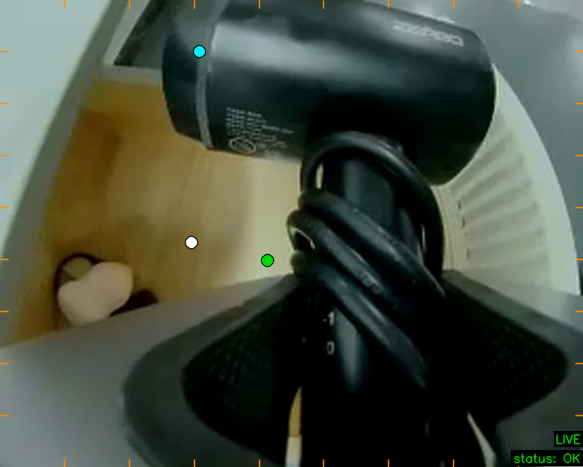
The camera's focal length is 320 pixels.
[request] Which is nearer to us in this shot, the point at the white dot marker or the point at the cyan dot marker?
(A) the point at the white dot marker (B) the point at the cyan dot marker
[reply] B
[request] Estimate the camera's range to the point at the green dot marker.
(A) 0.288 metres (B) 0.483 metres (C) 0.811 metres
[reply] A
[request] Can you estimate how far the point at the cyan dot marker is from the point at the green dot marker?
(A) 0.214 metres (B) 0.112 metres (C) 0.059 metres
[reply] A
